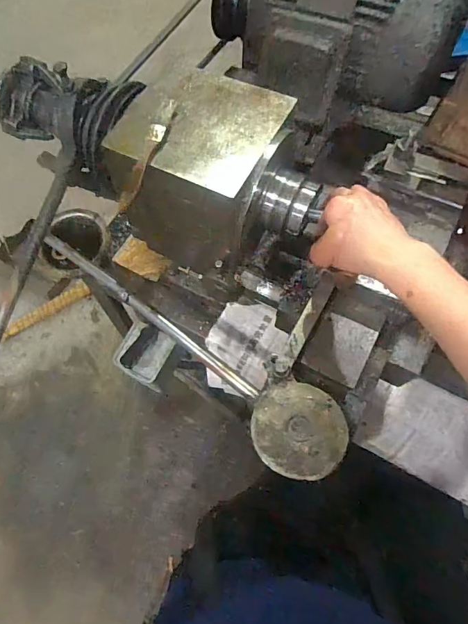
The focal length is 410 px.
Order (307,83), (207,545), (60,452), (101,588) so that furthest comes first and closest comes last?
(60,452) → (101,588) → (307,83) → (207,545)

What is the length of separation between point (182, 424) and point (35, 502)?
52.2 cm

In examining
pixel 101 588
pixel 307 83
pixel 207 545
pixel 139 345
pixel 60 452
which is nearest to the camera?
pixel 207 545

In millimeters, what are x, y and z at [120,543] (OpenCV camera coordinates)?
(-352, 706, 1209)

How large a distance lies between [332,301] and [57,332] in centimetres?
118.9

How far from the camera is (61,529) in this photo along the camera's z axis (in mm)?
1206

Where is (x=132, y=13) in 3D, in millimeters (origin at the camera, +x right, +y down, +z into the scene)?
(-546, -1578, 2108)

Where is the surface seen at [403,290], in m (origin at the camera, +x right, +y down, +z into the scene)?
(0.143, -0.018, 0.376)

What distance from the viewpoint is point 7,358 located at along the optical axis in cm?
137.2

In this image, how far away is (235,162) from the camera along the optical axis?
1.463 feet

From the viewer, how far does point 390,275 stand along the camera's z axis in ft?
1.27

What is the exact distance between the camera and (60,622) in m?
1.10

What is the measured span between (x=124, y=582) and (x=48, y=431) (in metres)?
0.52

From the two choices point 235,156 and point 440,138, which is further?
point 440,138

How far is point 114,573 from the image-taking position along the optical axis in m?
1.17

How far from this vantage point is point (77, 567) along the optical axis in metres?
1.17

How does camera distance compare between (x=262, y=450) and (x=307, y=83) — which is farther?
(x=307, y=83)

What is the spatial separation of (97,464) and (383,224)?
1231mm

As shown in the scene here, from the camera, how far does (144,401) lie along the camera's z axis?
4.481ft

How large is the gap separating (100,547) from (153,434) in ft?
1.19

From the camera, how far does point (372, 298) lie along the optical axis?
1.712ft

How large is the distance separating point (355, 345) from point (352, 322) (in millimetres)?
28

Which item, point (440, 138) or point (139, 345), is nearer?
point (440, 138)
